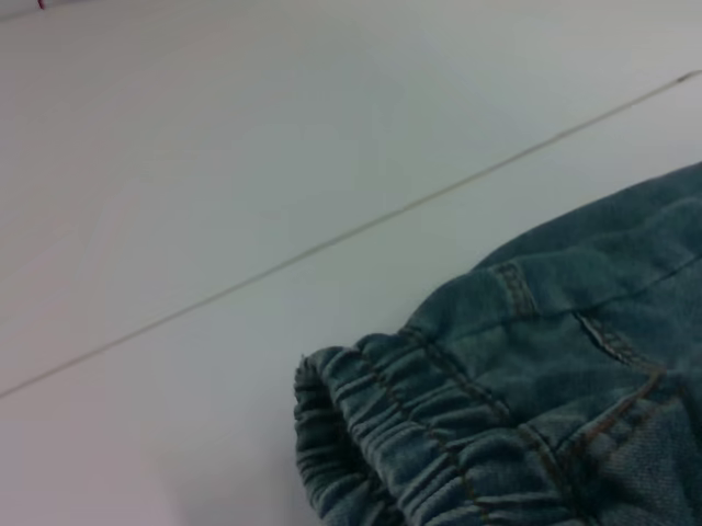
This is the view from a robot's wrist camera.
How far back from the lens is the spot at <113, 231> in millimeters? 415 mm
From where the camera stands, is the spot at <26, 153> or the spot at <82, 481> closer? the spot at <82, 481>
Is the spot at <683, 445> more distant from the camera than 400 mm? no
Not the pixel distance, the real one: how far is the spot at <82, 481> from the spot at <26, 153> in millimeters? 320 mm
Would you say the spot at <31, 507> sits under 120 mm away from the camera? no
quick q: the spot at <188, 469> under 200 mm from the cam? no
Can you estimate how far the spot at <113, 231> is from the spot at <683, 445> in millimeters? 327 mm
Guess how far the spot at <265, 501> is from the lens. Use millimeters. 263 mm
